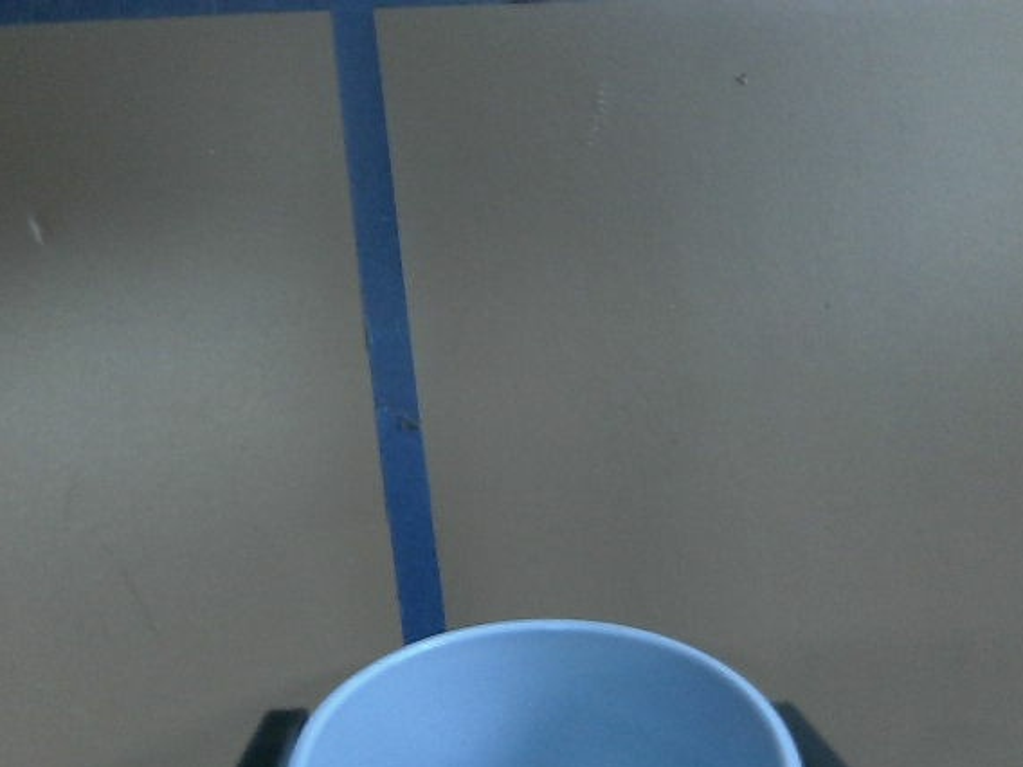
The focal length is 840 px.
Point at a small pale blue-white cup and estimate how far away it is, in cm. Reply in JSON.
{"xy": [514, 742], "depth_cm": 14.5}
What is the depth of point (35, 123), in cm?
18.6
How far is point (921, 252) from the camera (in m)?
0.209
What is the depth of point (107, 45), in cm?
18.8
